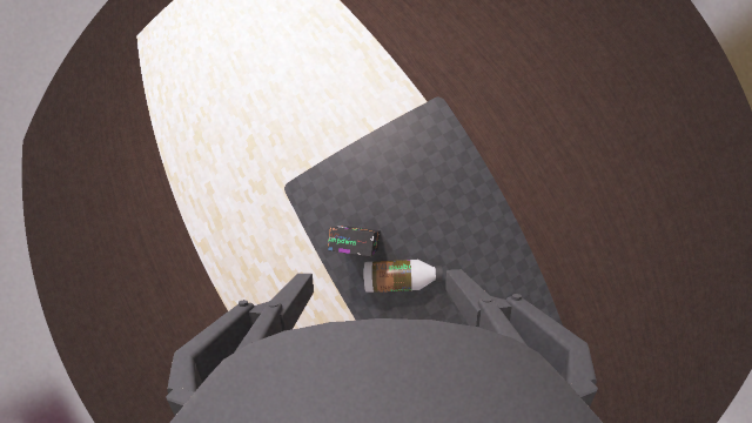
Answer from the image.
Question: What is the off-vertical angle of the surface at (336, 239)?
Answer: About 90°.

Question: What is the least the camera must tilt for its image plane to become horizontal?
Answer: About 6°.

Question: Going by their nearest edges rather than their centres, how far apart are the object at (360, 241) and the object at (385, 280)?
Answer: About 21 mm.

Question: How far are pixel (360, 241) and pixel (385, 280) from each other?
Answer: About 110 mm.

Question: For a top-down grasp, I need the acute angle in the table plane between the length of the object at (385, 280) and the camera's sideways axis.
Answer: About 3°.

